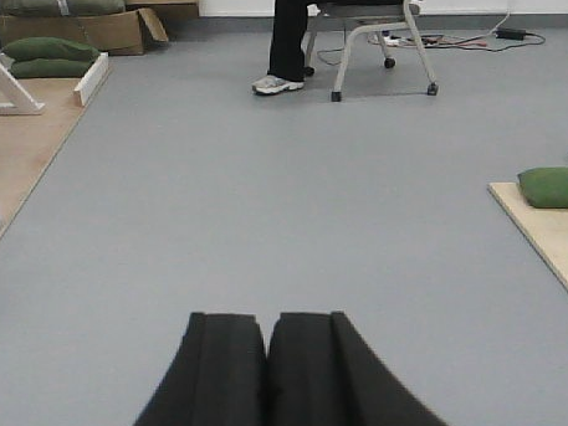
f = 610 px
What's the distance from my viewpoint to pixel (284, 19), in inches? 115.3
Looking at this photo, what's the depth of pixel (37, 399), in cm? 128.1
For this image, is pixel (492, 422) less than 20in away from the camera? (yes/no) no
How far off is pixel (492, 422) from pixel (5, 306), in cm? 116.3
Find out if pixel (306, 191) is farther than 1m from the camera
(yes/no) yes
